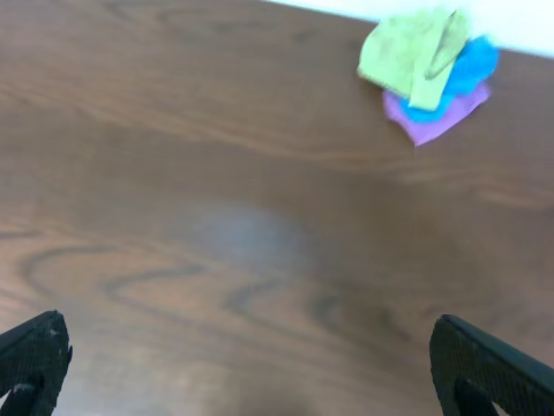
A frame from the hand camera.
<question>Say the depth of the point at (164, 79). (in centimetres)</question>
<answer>55.7 centimetres</answer>
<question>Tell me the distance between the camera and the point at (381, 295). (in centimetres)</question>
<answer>44.7 centimetres</answer>
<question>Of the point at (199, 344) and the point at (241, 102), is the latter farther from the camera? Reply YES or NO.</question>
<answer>YES</answer>
